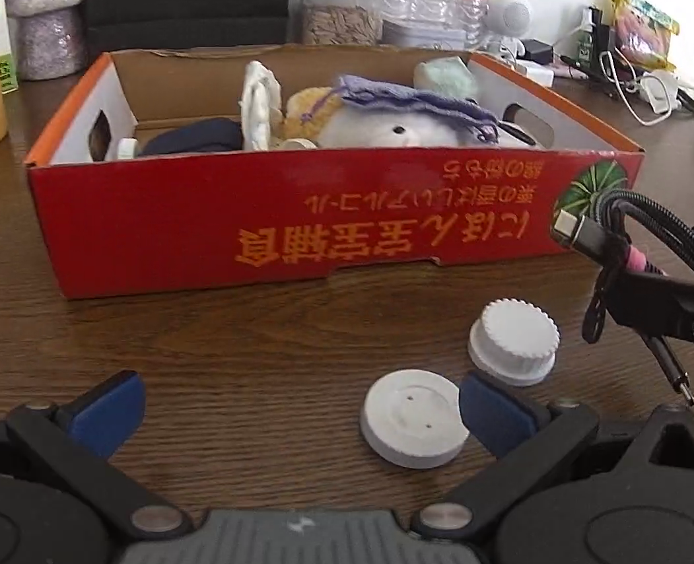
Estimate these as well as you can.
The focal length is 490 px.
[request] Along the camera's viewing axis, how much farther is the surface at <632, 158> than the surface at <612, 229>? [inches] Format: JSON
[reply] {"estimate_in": 2.9}
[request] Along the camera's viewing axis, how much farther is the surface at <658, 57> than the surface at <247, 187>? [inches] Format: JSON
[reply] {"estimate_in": 22.3}
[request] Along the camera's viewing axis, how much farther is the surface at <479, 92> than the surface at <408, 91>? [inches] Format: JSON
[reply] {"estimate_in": 5.7}
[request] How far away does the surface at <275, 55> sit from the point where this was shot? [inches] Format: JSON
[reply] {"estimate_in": 14.4}
